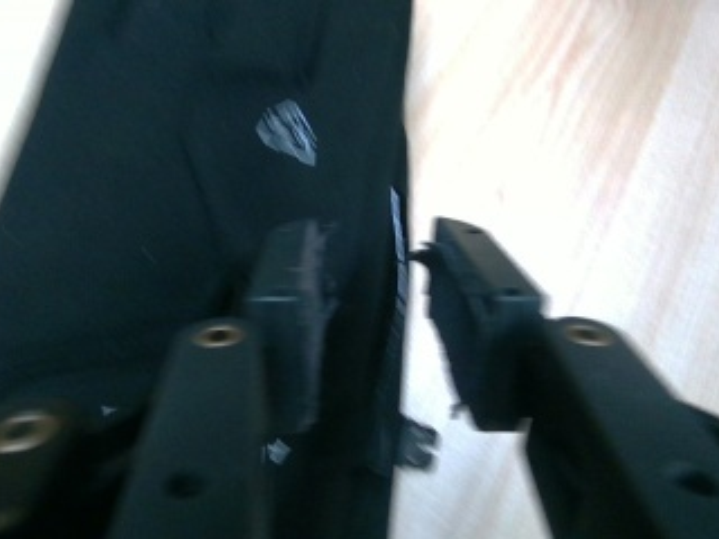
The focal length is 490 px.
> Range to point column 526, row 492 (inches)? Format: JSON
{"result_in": 5.4}
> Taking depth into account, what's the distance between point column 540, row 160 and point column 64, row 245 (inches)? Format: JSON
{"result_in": 6.0}
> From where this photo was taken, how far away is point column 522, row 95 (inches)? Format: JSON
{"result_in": 7.1}
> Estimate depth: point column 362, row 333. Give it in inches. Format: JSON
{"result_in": 5.1}
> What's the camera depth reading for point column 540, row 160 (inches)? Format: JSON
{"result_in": 6.7}
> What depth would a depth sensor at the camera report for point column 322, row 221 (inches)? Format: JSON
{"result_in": 5.6}
